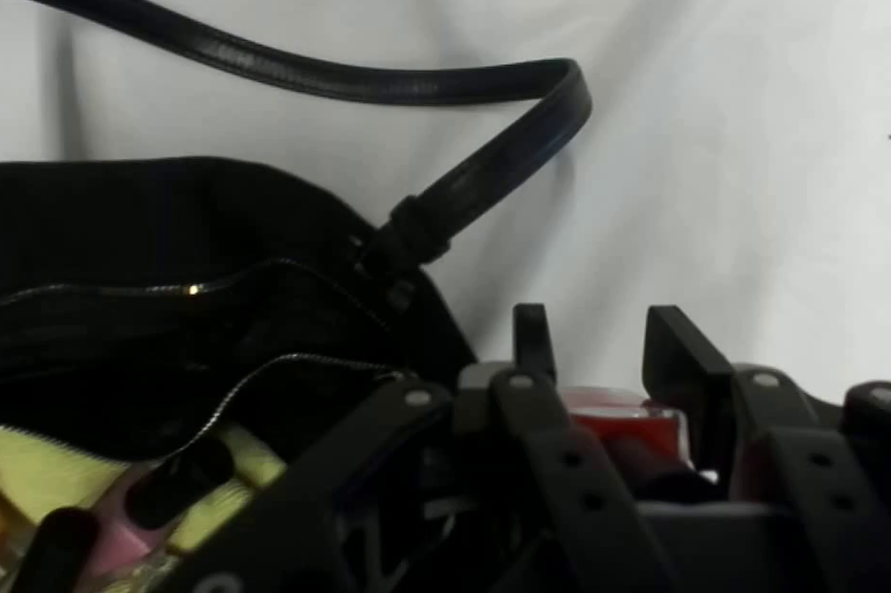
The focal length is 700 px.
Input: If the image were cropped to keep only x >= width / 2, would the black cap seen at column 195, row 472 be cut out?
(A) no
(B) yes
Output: B
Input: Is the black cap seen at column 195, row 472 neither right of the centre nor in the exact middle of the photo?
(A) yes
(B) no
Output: A
